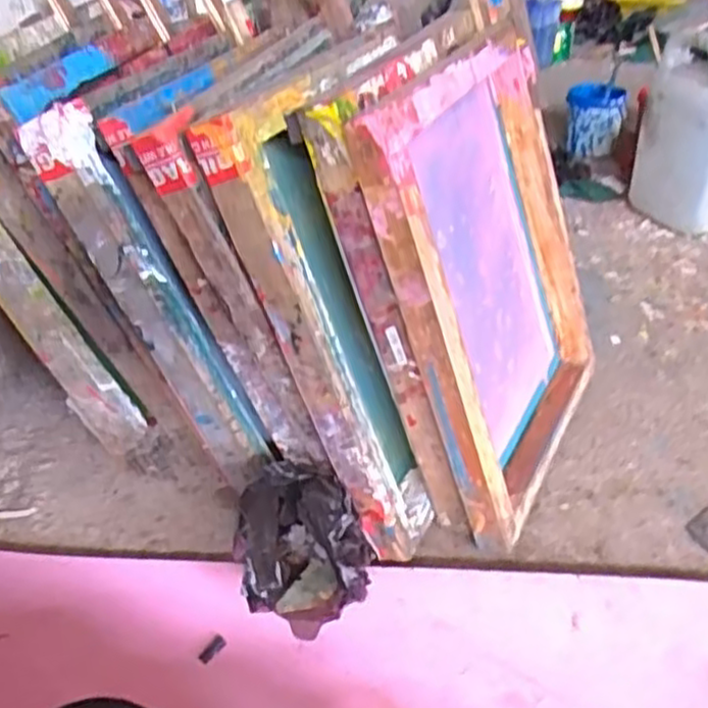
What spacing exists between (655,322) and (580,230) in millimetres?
294

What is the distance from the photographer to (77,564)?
0.743 m

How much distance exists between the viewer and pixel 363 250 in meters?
0.649

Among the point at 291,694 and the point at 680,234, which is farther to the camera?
the point at 680,234

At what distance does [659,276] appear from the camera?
3.848 ft

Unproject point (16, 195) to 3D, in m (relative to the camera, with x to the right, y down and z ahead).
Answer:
(-0.315, -0.148, 0.703)

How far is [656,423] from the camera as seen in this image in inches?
36.06

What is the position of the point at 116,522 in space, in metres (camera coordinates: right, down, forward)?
(-0.259, 0.184, 0.821)

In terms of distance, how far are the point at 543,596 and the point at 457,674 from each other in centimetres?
11.0

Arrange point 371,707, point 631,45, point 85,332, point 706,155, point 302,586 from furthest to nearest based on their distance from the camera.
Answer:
point 631,45, point 706,155, point 85,332, point 302,586, point 371,707

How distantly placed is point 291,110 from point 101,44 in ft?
0.904

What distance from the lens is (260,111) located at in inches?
23.21

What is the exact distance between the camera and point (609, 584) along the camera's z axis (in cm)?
70.9

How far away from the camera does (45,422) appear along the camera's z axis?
94.1 cm

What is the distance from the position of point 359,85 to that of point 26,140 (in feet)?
0.896

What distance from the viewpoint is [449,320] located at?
0.653 m

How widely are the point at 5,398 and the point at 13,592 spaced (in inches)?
10.56

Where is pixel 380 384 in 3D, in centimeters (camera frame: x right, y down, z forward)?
(2.7, 3.2, 79.4)

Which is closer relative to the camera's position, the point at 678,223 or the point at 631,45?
the point at 678,223

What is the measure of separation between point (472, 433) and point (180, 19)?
2.179 ft

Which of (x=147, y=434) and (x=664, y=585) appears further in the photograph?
(x=147, y=434)

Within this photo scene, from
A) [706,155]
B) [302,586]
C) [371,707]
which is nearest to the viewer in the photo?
[371,707]

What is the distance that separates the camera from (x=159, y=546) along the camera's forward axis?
0.793 metres
